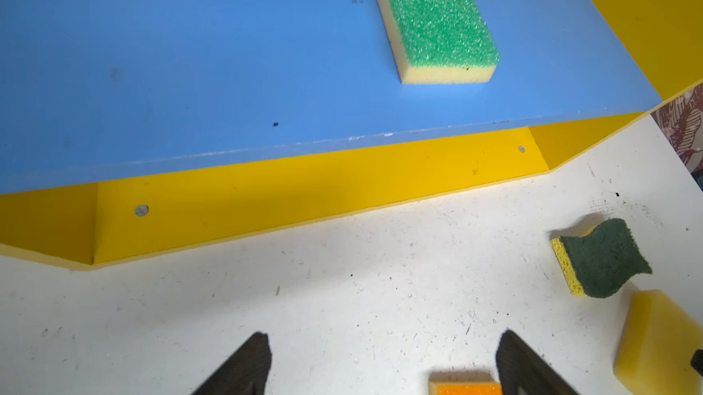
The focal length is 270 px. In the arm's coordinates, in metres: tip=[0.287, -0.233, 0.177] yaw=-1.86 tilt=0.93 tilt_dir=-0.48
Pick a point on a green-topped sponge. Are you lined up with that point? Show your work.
Green-topped sponge: pixel (443, 46)
Where the gripper would land if lowered vertically: (332, 334)
Gap right in the image ≈ 0.043 m
Gap up in the image ≈ 0.155 m
Image right, in the arm's axes = (cos(yaw), sin(yaw)) = (cos(-1.86), sin(-1.86)) = (-0.285, -0.958)
Image up, in the arm's axes = (-sin(yaw), cos(yaw)) = (0.958, -0.285)
Move = gap right · image right + gap up · image up = 0.043 · (-0.285, -0.958) + 0.155 · (0.958, -0.285) = (0.136, -0.085) m
New position = tip + move = (0.287, -0.233) + (0.136, -0.085) = (0.423, -0.318) m
Distance to move = √(0.136² + (-0.085)²) = 0.160 m
Lined up (within 0.02 m)? 0.160 ≥ 0.02, so no
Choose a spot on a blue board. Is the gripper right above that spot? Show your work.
Blue board: pixel (161, 56)
Where the gripper would land if lowered vertically: (332, 334)
Gap right in the image ≈ -0.114 m
Gap up in the image ≈ 0.127 m
Image right, in the arm's axes = (cos(yaw), sin(yaw)) = (cos(-1.86), sin(-1.86)) = (-0.285, -0.958)
Image up, in the arm's axes = (-sin(yaw), cos(yaw)) = (0.958, -0.285)
Move = gap right · image right + gap up · image up = -0.114 · (-0.285, -0.958) + 0.127 · (0.958, -0.285) = (0.154, 0.073) m
New position = tip + move = (0.287, -0.233) + (0.154, 0.073) = (0.441, -0.160) m
Distance to move = √(0.154² + 0.073²) = 0.170 m
Lined up (within 0.02 m)? 0.170 ≥ 0.02, so no
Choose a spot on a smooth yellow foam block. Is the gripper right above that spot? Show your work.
Smooth yellow foam block: pixel (661, 340)
Where the gripper would land if lowered vertically: (332, 334)
Gap right in the image ≈ 0.349 m
Gap up in the image ≈ -0.010 m
Image right, in the arm's axes = (cos(yaw), sin(yaw)) = (cos(-1.86), sin(-1.86)) = (-0.285, -0.958)
Image up, in the arm's axes = (-sin(yaw), cos(yaw)) = (0.958, -0.285)
Move = gap right · image right + gap up · image up = 0.349 · (-0.285, -0.958) + (-0.010) · (0.958, -0.285) = (-0.109, -0.331) m
New position = tip + move = (0.287, -0.233) + (-0.109, -0.331) = (0.178, -0.564) m
Distance to move = √((-0.109)² + (-0.331)²) = 0.348 m
Lined up (within 0.02 m)? 0.348 ≥ 0.02, so no
